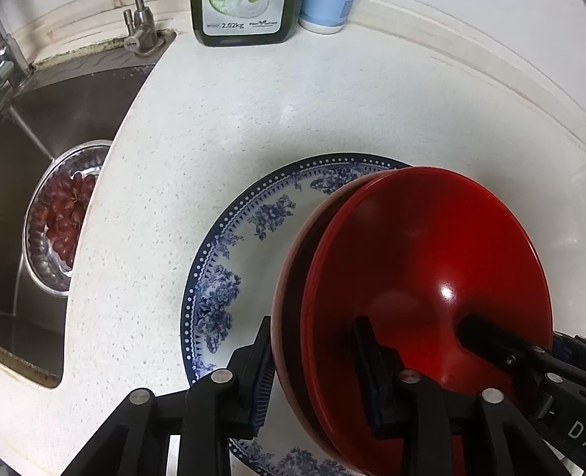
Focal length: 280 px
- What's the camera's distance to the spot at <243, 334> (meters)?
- 0.142 m
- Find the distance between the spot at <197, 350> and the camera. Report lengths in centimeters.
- 13.0 cm
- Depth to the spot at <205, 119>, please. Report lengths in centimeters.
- 20.6 cm
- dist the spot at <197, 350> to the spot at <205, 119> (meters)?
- 0.173 m
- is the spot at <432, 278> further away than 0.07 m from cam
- yes
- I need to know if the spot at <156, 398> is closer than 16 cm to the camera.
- yes
